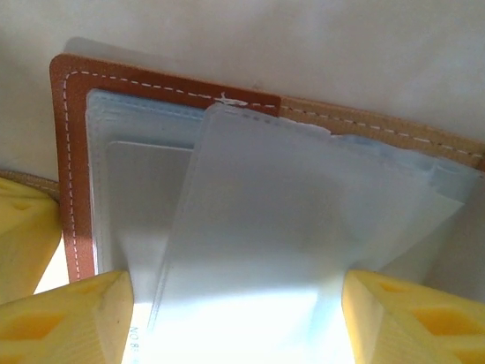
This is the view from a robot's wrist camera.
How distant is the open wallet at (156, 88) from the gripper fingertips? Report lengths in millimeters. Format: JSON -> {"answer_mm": 56}
